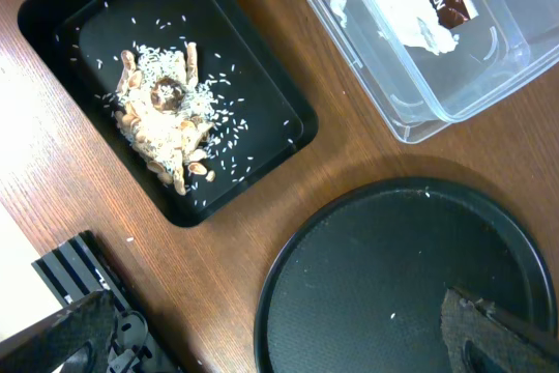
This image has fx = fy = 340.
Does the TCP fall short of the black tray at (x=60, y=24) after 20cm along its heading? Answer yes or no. yes
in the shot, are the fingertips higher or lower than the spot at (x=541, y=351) higher
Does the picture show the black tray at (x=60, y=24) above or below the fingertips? above
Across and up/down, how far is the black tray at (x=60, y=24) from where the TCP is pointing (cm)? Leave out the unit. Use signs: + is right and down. -23.8, -7.2
